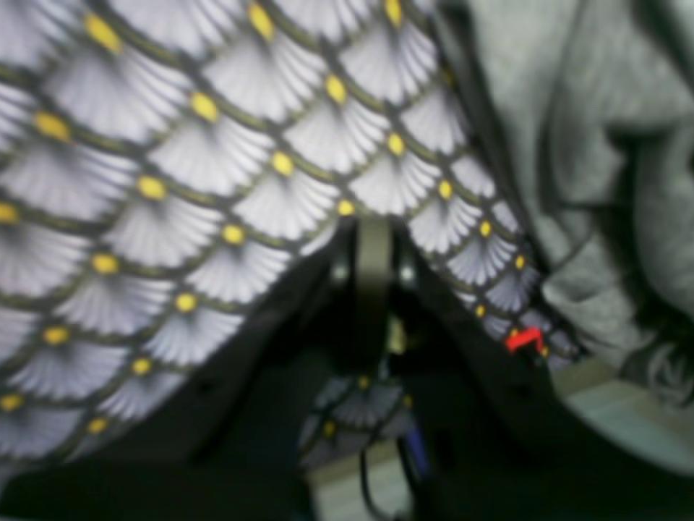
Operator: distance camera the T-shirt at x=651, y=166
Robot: 0.128 meters.
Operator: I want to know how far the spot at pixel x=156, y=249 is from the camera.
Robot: 0.122 meters.
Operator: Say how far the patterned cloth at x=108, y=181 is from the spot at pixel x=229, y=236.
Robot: 0.036 meters.
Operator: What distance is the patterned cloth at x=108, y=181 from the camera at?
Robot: 0.111 meters.
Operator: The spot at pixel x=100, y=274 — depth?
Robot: 0.121 meters.
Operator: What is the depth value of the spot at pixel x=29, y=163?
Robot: 0.105 meters.
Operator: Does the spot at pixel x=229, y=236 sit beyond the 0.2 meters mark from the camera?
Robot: No.
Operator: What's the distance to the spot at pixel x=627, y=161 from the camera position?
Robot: 0.132 meters.
